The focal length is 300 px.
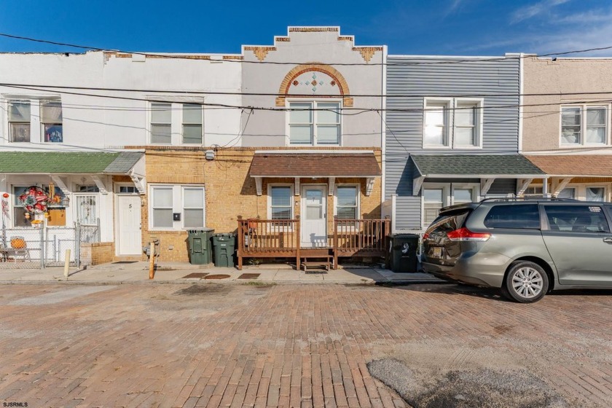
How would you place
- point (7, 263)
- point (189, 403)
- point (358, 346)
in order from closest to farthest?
1. point (189, 403)
2. point (358, 346)
3. point (7, 263)

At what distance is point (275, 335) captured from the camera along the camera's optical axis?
13.6ft

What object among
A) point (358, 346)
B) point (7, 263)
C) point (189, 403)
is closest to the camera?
point (189, 403)

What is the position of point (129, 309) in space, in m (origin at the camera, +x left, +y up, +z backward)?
(3.25, -1.94, -5.47)

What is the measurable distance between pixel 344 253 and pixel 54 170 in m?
9.55

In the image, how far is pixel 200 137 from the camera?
10.7 metres

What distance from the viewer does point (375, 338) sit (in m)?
4.02

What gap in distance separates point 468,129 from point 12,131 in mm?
16249

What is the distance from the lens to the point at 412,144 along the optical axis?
10.5 m

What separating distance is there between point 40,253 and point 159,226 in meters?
3.79

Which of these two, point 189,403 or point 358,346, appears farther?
point 358,346

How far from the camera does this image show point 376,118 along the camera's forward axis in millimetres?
10477

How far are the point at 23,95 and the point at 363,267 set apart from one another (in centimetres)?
1296

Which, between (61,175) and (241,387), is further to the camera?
(61,175)

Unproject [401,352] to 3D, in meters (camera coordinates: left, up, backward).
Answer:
(-1.16, -1.79, -3.59)

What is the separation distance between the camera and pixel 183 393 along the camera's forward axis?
284cm

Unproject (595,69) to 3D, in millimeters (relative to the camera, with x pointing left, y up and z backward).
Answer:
(-10071, 4674, -10336)

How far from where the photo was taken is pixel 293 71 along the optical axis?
10445 millimetres

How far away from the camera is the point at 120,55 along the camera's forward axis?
33.9ft

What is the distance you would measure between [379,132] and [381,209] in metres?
2.70

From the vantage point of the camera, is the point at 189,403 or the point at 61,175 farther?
the point at 61,175

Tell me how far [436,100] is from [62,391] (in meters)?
11.8

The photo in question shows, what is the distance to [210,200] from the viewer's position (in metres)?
10.5
